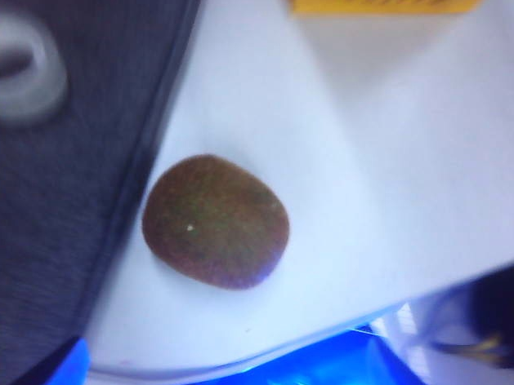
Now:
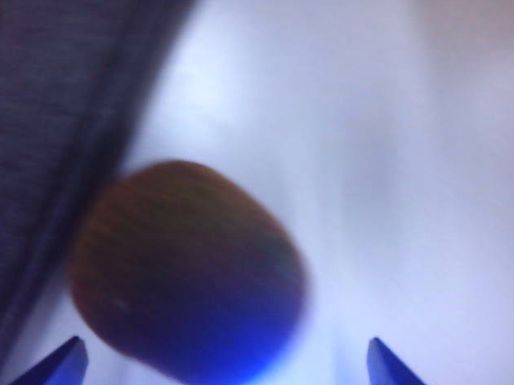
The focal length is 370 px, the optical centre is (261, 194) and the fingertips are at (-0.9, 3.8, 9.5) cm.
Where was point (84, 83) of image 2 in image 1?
[133, 119]
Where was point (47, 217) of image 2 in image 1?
[116, 205]
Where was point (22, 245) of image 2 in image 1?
[103, 224]
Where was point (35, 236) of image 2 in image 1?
[111, 217]
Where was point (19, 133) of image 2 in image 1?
[94, 153]
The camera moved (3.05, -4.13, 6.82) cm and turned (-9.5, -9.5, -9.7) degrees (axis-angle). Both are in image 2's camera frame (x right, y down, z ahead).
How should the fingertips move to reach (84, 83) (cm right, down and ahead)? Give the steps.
Same point in image 1: (133, 119)
Lens distortion: small
Corrected for the turn = (133, 119) rotated by (9.5, 9.5, 9.7) degrees = (213, 41)
Shift in x = 213 - 84 = 129 px
Pixels from centre = 213 - 261 = -48 px
Depth = (focal length * move right - pixels from centre * move ahead) / shift = (370 * 3.05 - (-48) * 6.82) / 129 = (1128.5 - (-327.36)) / 129 = 1455.86 / 129 = 11.3 cm
Right of the camera = (x - centre x) * depth / focal length = (84 - 261) * 11.3 / 370 = -5.4 cm
Down from the camera = (y - centre y) * depth / focal length = (83 - 194) * 11.3 / 370 = -3.4 cm
From the fingertips = (right, down, depth) - fingertips = (-5.4, -3.4, 11.3) - (-0.9, 3.8, 9.5) = (-4.5, -7.2, 1.8) cm
If I closed now, would that point be between the fingertips? no
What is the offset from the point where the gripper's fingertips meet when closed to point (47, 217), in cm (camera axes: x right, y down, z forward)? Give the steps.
Same point in image 1: (116, 205)
Lens distortion: small
Corrected for the turn = (116, 205) rotated by (9.5, 9.5, 9.7) degrees = (187, 126)
Shift in x = 187 - 47 = 140 px
Pixels from centre = 187 - 261 = -74 px
Depth = (focal length * move right - pixels from centre * move ahead) / shift = (370 * 3.05 - (-74) * 6.82) / 140 = (1128.5 - (-504.68)) / 140 = 1633.18 / 140 = 11.7 cm
Right of the camera = (x - centre x) * depth / focal length = (47 - 261) * 11.7 / 370 = -6.8 cm
Down from the camera = (y - centre y) * depth / focal length = (217 - 194) * 11.7 / 370 = 0.7 cm
From the fingertips = (right, down, depth) - fingertips = (-6.8, 0.7, 11.7) - (-0.9, 3.8, 9.5) = (-5.9, -3.1, 2.2) cm
If I closed now, would that point be between the fingertips? no
